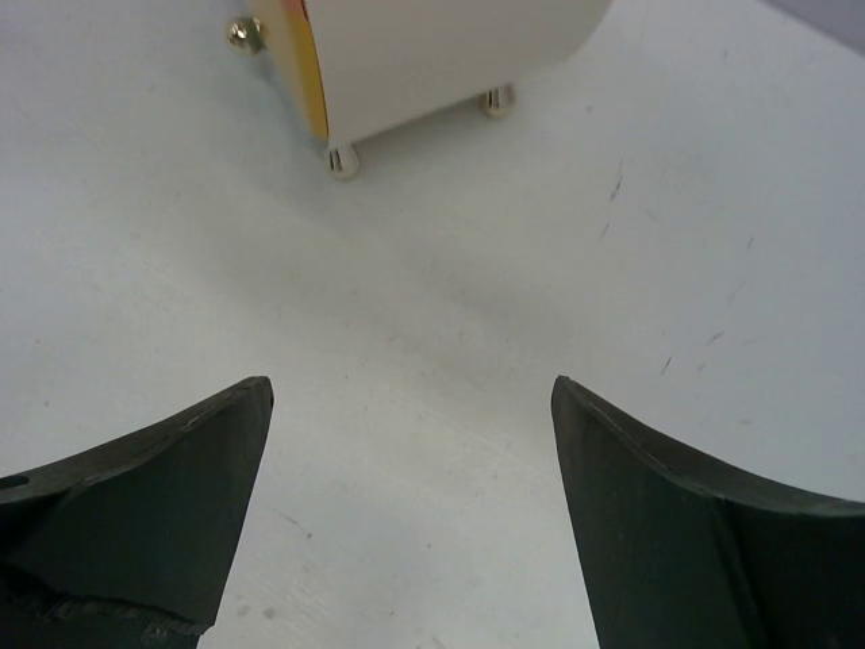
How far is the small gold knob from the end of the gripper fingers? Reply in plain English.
Distance from the fingertips to the small gold knob: 11 inches.

